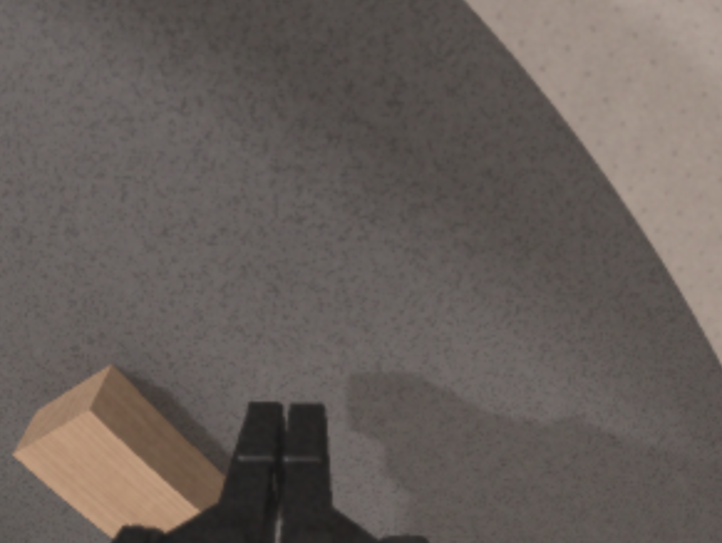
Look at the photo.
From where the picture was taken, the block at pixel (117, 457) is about 130 mm away.
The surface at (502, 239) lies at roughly 125 mm from the camera.
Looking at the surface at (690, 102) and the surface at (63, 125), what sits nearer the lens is the surface at (63, 125).
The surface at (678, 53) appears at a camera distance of 829 mm.
